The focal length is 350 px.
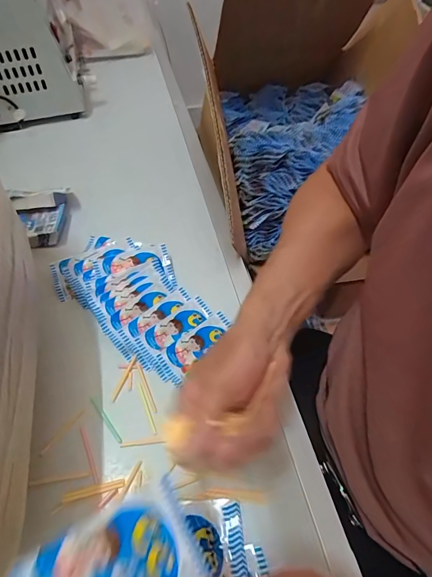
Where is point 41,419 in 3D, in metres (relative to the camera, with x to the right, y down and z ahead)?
(-0.195, 0.147, 0.367)

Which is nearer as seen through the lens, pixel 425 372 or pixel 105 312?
pixel 425 372

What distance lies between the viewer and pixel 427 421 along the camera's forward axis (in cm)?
24.6

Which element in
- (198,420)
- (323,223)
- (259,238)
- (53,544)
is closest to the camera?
(53,544)

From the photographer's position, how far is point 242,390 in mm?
277

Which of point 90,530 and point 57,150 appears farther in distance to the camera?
point 57,150

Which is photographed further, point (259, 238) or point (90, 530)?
point (259, 238)

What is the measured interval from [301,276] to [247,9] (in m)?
0.459

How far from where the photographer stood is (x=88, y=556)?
0.184 metres

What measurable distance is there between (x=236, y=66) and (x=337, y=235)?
465 mm

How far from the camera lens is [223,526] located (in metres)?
0.313

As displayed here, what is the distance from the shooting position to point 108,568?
0.621 ft

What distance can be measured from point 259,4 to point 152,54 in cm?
60.9

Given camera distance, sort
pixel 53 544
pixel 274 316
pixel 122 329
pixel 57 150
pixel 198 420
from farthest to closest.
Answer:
pixel 57 150
pixel 122 329
pixel 274 316
pixel 198 420
pixel 53 544

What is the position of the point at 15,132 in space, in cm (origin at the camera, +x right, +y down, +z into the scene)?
(-45.5, -34.8, 76.2)

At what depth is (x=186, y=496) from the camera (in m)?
0.325

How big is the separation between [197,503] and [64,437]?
156 mm

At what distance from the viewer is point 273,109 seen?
2.499ft

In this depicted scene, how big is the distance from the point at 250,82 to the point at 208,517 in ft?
2.428

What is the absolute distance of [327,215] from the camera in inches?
14.47

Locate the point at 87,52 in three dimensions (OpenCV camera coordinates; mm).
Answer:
(-354, -635, 946)

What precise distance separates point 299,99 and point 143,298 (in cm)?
57.1

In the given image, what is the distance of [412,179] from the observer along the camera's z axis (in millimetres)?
244
